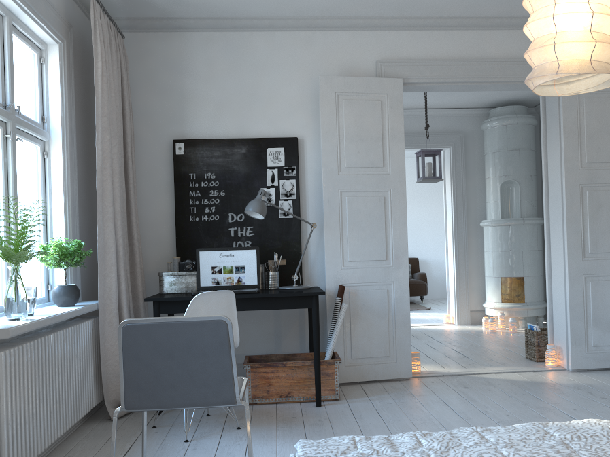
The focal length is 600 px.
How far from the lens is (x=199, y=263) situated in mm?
4269

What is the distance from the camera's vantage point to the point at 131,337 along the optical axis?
226 centimetres

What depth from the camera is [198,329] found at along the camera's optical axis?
2268 millimetres

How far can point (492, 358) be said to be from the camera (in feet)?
17.7

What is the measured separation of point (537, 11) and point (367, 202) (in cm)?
255

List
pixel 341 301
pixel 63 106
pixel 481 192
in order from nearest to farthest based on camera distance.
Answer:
pixel 63 106, pixel 341 301, pixel 481 192

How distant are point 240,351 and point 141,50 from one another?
243cm

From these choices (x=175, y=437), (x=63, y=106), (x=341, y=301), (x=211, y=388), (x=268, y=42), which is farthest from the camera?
(x=268, y=42)

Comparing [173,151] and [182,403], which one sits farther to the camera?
[173,151]

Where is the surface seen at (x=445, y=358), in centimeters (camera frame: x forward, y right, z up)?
(545, 128, -119)

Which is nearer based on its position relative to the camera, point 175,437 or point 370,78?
point 175,437

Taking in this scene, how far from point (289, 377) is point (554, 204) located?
2633 mm

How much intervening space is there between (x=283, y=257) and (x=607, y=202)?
2.61m

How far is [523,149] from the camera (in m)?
7.33

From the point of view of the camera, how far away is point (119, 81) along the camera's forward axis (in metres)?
4.29

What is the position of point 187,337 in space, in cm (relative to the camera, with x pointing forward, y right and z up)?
(227, -44, -41)

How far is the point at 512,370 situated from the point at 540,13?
339 cm

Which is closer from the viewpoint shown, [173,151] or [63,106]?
[63,106]

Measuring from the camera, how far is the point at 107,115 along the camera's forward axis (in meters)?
3.88

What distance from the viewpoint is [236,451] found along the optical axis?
309cm

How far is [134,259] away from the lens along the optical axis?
431 centimetres

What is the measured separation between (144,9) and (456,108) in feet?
15.0

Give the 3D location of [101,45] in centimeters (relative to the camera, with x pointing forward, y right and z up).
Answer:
(386, -128, 115)
